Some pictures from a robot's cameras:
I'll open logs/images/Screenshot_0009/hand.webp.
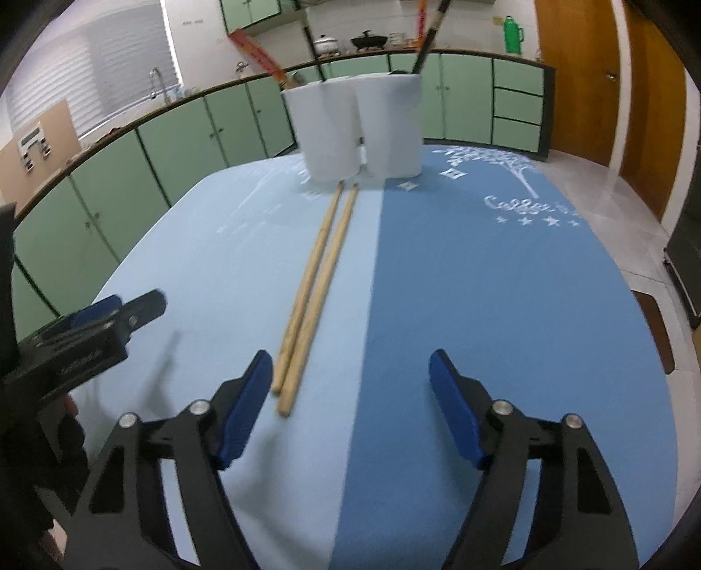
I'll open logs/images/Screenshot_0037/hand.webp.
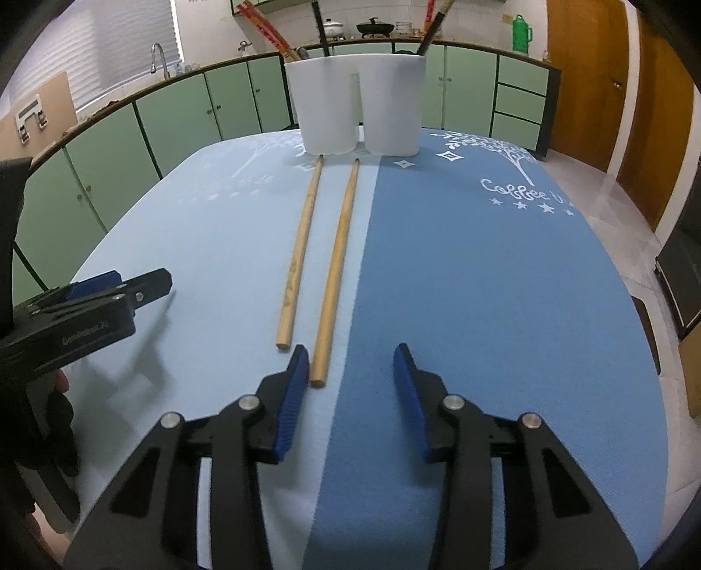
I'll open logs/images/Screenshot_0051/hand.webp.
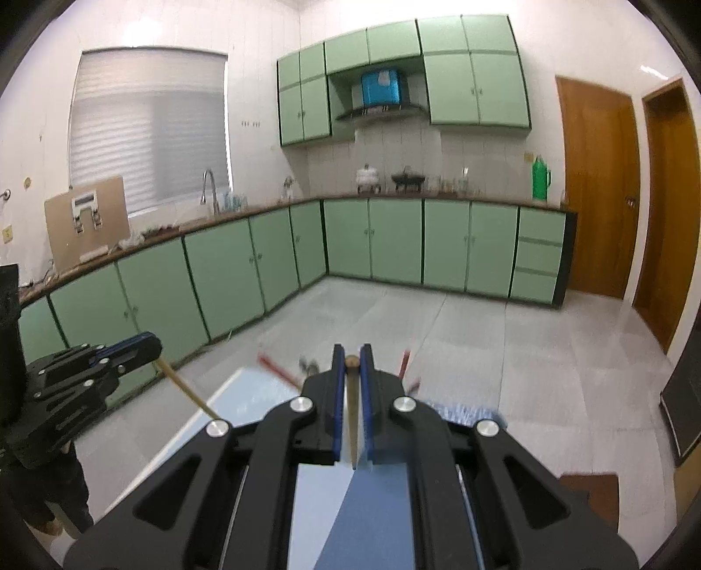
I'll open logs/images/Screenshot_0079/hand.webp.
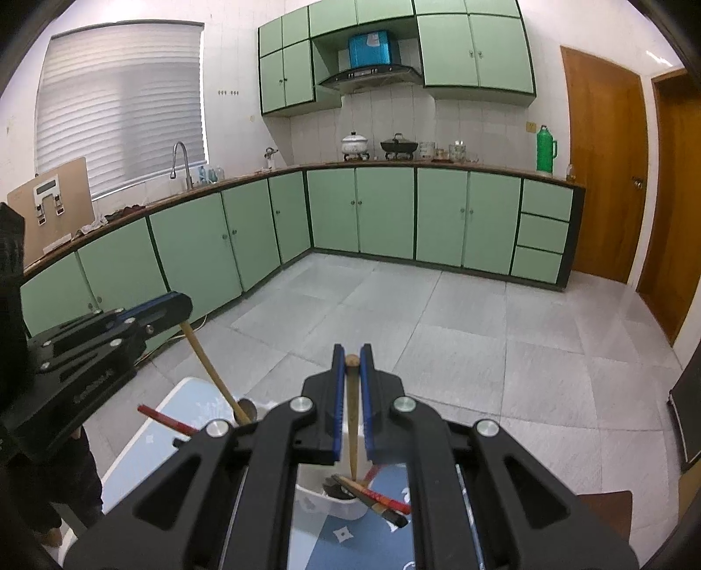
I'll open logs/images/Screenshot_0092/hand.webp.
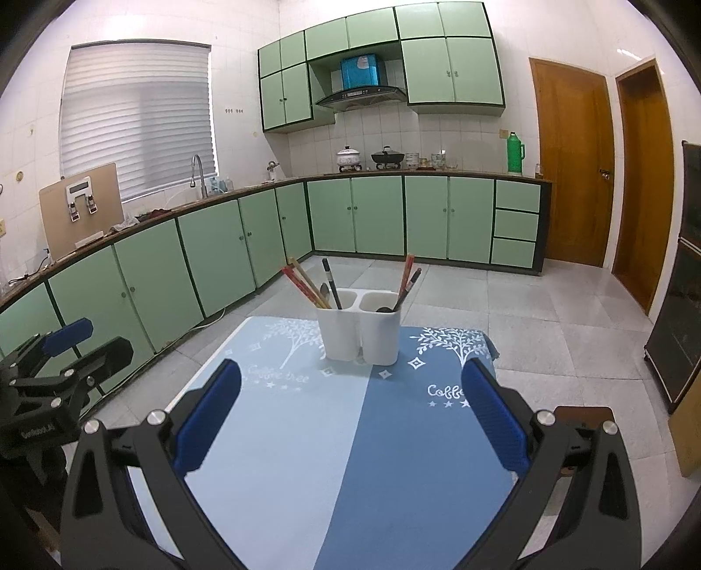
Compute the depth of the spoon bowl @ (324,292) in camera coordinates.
about 502 millimeters
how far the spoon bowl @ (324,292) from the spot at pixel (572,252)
about 2798 millimeters
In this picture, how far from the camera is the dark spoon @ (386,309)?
about 441 millimeters
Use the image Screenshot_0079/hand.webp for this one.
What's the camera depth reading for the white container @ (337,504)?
about 178 millimeters
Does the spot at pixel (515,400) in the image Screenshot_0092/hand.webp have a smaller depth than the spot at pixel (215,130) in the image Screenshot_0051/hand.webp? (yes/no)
yes
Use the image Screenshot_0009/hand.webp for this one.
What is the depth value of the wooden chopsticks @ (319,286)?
about 182 millimeters
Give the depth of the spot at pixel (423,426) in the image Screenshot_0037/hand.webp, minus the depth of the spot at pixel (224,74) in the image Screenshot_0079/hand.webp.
-1535 millimeters
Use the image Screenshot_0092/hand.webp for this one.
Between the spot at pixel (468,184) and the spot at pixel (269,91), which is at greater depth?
the spot at pixel (269,91)
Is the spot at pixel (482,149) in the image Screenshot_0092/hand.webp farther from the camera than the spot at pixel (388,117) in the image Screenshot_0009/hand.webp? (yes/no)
yes
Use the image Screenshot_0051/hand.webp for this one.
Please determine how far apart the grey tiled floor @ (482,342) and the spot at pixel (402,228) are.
about 1098 millimeters
